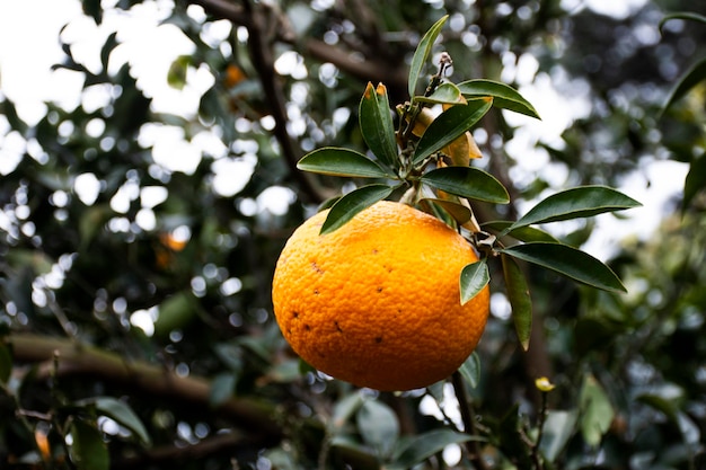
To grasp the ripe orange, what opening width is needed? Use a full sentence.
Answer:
To grasp the ripe orange, the gripper must open about 8.2 centimetres.
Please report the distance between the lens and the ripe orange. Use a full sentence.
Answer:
The scene depth at the ripe orange is 41.5 centimetres.
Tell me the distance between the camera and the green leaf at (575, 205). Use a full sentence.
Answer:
The green leaf at (575, 205) has a depth from the camera of 42.8 centimetres.
